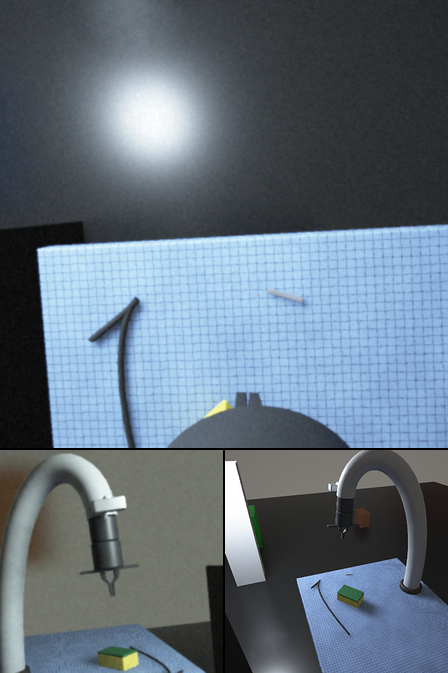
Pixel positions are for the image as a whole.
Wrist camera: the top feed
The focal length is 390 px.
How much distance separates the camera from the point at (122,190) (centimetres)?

Around 124.1 centimetres.

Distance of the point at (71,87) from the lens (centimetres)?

Close to 123.4 centimetres.

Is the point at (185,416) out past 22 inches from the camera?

Nope.

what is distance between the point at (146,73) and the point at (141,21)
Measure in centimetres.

roughly 16.2 centimetres

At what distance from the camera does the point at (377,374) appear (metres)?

Estimated at 0.359 metres.

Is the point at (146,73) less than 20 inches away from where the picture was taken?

Nope.

